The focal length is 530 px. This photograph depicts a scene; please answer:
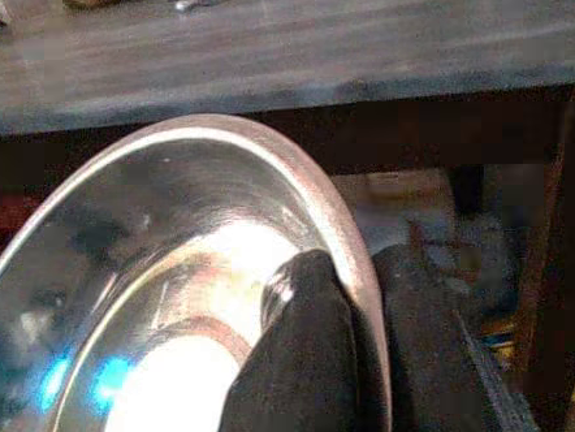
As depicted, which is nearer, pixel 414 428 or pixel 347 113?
pixel 414 428

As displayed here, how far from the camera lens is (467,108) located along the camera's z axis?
14.68 inches

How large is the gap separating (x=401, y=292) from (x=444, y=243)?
32.96 inches

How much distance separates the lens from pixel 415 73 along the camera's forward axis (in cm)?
36.5

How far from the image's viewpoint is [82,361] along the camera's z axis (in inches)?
6.62

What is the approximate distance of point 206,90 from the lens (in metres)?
0.412

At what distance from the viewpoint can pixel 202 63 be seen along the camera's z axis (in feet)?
1.561

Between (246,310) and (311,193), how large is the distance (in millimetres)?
57

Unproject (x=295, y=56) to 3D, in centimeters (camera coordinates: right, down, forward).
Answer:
(0.7, -13.2, 44.6)

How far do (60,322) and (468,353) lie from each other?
0.458ft

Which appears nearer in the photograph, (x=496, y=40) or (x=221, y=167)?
(x=221, y=167)

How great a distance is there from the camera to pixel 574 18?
407 millimetres

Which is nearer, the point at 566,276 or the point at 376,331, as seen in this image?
the point at 376,331

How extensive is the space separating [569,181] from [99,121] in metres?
0.367

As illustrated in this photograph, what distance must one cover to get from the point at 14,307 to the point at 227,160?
0.283ft

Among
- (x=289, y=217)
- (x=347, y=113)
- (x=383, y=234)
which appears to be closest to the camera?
(x=289, y=217)

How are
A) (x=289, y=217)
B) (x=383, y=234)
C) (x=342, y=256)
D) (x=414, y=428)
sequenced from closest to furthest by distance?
(x=414, y=428)
(x=342, y=256)
(x=289, y=217)
(x=383, y=234)

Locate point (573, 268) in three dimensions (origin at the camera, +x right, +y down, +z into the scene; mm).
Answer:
(250, 46, 448)

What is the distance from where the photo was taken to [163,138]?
13.7cm

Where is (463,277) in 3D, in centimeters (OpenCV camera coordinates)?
(28.2, 9.9, 83.0)

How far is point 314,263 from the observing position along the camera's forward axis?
8.7cm

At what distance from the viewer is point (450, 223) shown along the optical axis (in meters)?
0.893

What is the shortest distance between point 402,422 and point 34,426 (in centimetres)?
14.1
